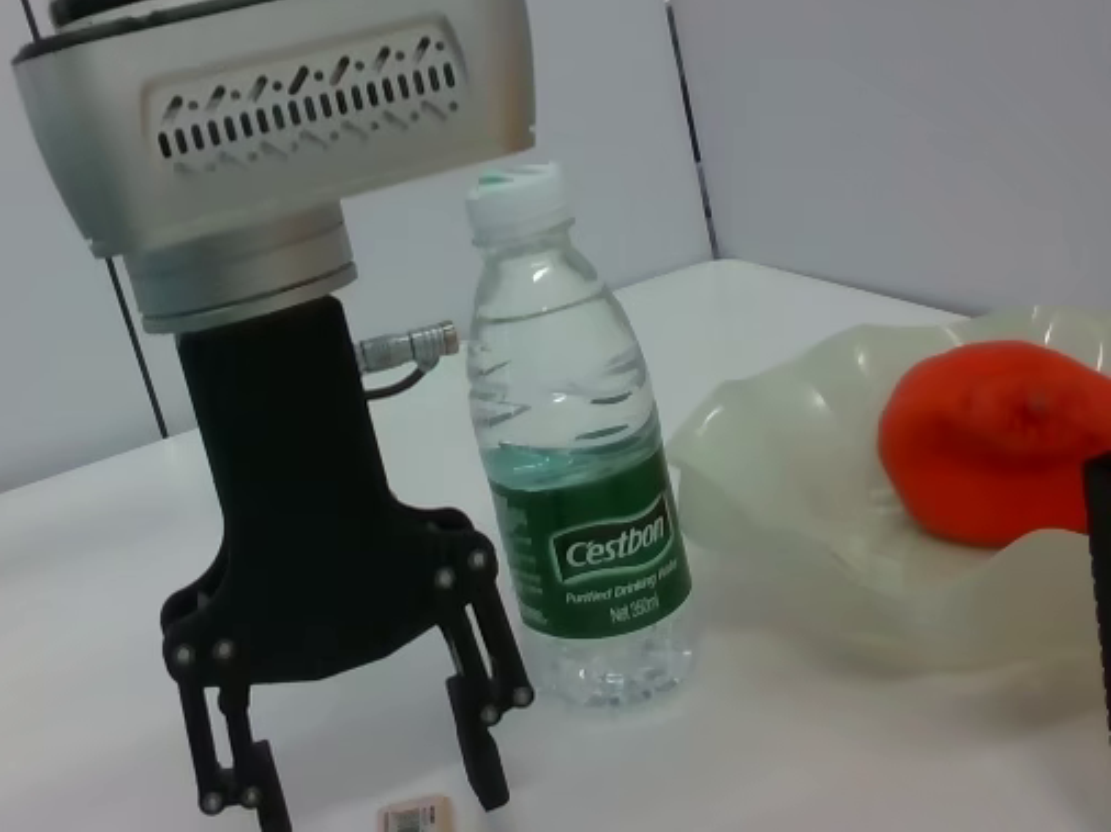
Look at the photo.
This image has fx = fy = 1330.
What's the span of the bottle along its longest direction? Answer in a sentence.
Answer:
The real-world length of the bottle comes to approximately 179 millimetres.
How much is the width of the bottle? Answer in a sentence.
Answer:
For the bottle, the width is 58 millimetres.
What's the length of the vector from the orange at column 1002, row 437 to the fruit plate at column 850, row 525? Answer in a sentence.
Answer:
A straight line from the orange to the fruit plate would be 77 millimetres long.
Quick one: depth of the fruit plate? Answer in a sentence.
Answer:
The distance between the lens and the fruit plate is 513 millimetres.
